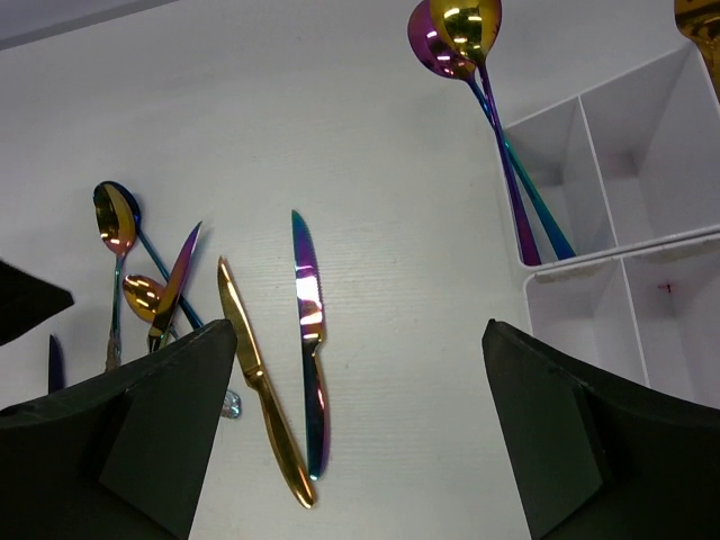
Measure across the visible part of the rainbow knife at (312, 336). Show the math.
Actual span ≈ 19.9 cm
Endpoints: (305, 223), (321, 475)
Span in the image = √((321 - 305)² + (475 - 223)²) = 253 px
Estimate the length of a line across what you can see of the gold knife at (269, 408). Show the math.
Actual span ≈ 20.6 cm
Endpoints: (217, 271), (307, 507)
Span in the image = √((307 - 217)² + (507 - 271)²) = 253 px
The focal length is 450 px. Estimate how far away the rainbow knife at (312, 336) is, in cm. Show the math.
Distance from the camera = focal length · actual span / span in the image = 450 · 19.9 / 253 = 35.4 cm
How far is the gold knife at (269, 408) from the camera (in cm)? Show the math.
Distance from the camera = focal length · actual span / span in the image = 450 · 20.6 / 253 = 36.6 cm
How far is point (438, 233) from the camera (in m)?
0.347
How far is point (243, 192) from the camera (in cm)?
40.9
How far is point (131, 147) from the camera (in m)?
0.465
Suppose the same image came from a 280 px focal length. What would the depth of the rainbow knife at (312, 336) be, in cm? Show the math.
Distance from the camera = focal length · actual span / span in the image = 280 · 19.9 / 253 = 22.0 cm
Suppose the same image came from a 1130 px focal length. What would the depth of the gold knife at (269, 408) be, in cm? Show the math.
Distance from the camera = focal length · actual span / span in the image = 1130 · 20.6 / 253 = 92.0 cm
